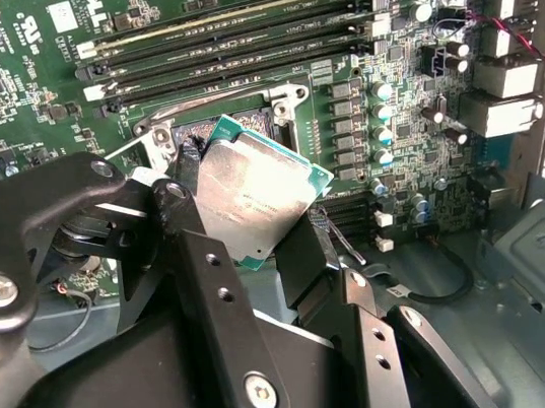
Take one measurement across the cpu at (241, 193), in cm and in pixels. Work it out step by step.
Real size ≈ 4.0 cm
Opposite edges: (198, 170), (295, 223)
Apparent size = sqrt((295 - 198)^2 + (223 - 170)^2) = 111 px
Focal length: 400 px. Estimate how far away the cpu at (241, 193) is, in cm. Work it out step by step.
Depth = focal length * real size / apparent size = 400 * 4.0 / 111 = 14.4 cm
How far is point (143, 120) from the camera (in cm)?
23.3
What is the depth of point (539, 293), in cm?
19.4
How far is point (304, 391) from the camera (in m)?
0.08
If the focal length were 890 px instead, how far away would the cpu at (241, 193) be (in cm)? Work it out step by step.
Depth = focal length * real size / apparent size = 890 * 4.0 / 111 = 32.1 cm
